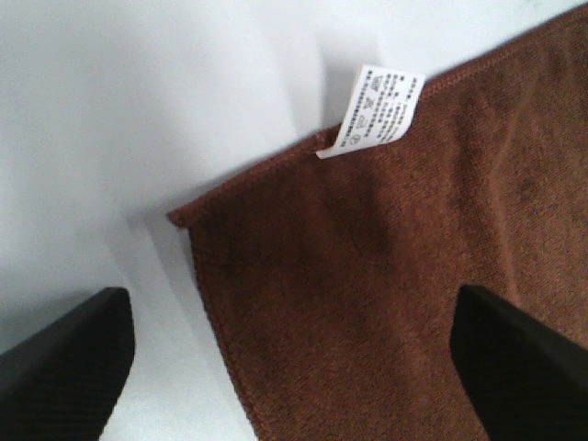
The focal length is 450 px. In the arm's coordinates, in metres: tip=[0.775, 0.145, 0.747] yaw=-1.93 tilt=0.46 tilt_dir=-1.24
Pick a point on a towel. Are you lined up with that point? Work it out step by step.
Towel: at (367, 277)
Going straight down, the gripper lands at: (266, 298)
Gap right in the picture ≈ 0.037 m
Gap up in the picture ≈ 0.004 m
Picture right, in the arm's axes = (cos(yaw), sin(yaw)) = (cos(-1.93), sin(-1.93)) = (-0.352, -0.936)
Picture up, in the arm's axes = (-sin(yaw), cos(yaw)) = (0.936, -0.352)
Move = gap right · picture right + gap up · picture up = 0.037 · (-0.352, -0.936) + 0.004 · (0.936, -0.352) = (-0.009, -0.036) m
Target = tip + move = (0.775, 0.145) + (-0.009, -0.036) = (0.766, 0.109) m
Length of the move = √((-0.009)² + (-0.036)²) = 0.037 m
Lined up (within 0.02 m)? 0.037 ≥ 0.02, so no
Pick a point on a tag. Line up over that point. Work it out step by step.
Tag: at (377, 110)
Going straight down, the gripper lands at: (266, 298)
Gap right in the picture ≈ 0.035 m
Gap up in the picture ≈ 0.059 m
Picture right, in the arm's axes = (cos(yaw), sin(yaw)) = (cos(-1.93), sin(-1.93)) = (-0.352, -0.936)
Picture up, in the arm's axes = (-sin(yaw), cos(yaw)) = (0.936, -0.352)
Move = gap right · picture right + gap up · picture up = 0.035 · (-0.352, -0.936) + 0.059 · (0.936, -0.352) = (0.043, -0.054) m
Target = tip + move = (0.775, 0.145) + (0.043, -0.054) = (0.818, 0.091) m
Length of the move = √(0.043² + (-0.054)²) = 0.069 m
Lined up to begin with (within 0.02 m)? 0.069 ≥ 0.02, so no
